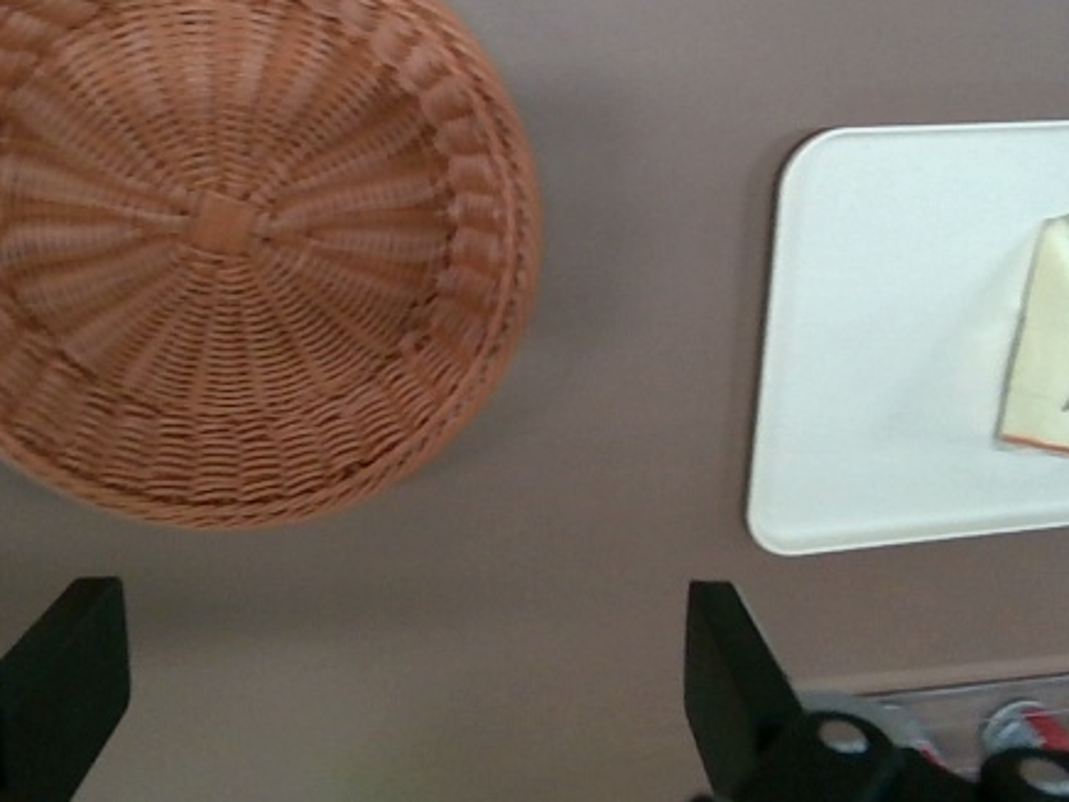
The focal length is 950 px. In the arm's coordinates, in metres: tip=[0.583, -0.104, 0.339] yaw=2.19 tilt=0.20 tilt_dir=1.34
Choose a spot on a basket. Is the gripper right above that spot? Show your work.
Basket: at (202, 190)
Where the gripper would land: (367, 194)
Gap right in the picture ≈ -0.079 m
Gap up in the picture ≈ 0.005 m
Picture right, in the arm's axes = (cos(yaw), sin(yaw)) = (cos(2.19), sin(2.19)) = (-0.580, 0.814)
Picture up, in the arm's axes = (-sin(yaw), cos(yaw)) = (-0.814, -0.580)
Move = gap right × picture right + gap up × picture up = -0.079 × (-0.580, 0.814) + 0.005 × (-0.814, -0.580) = (0.042, -0.067) m
New position = tip + move = (0.583, -0.104) + (0.042, -0.067) = (0.625, -0.171) m
Distance to move = √(0.042² + (-0.067)²) = 0.079 m
Lined up (within 0.02 m)? 0.079 ≥ 0.02, so no
